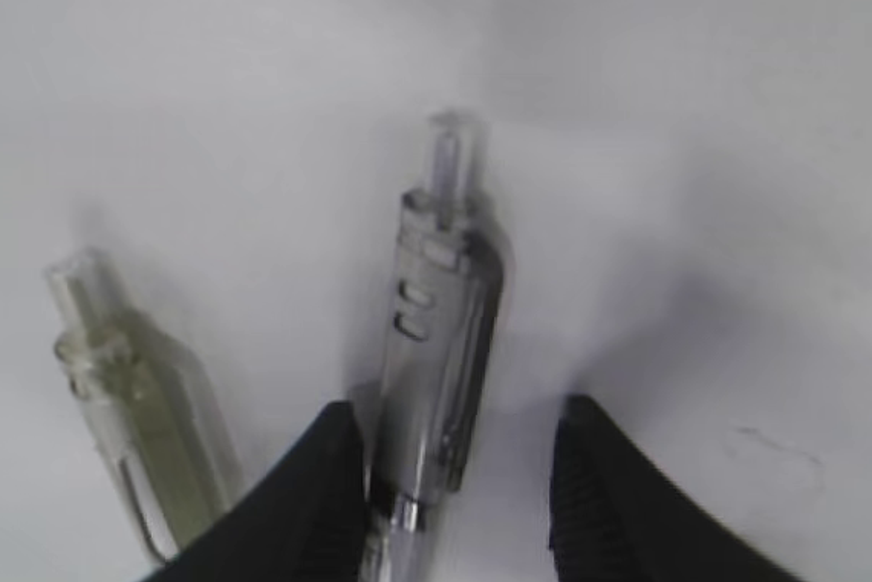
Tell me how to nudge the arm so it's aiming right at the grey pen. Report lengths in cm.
Just 0.3 cm left and 2.3 cm up.

